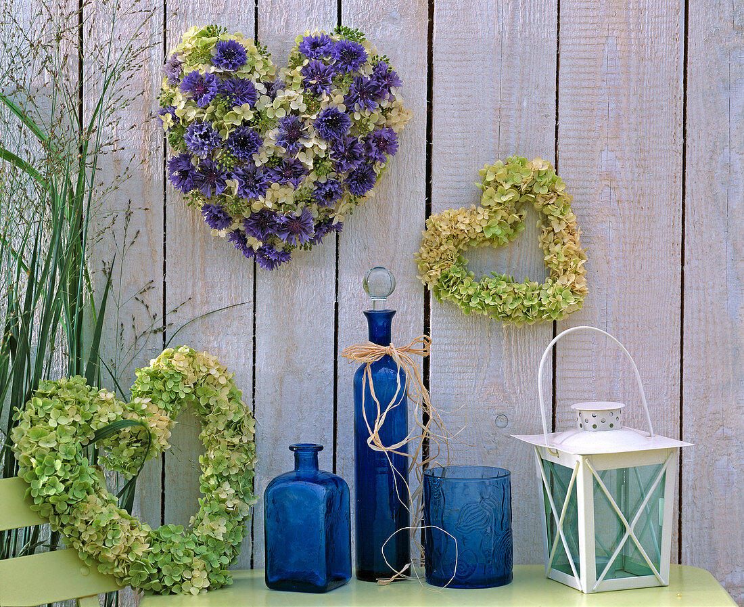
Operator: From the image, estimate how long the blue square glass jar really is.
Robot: ~0.158 meters.
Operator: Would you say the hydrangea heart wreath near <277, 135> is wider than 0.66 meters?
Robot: No.
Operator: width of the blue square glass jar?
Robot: ~0.091 meters.
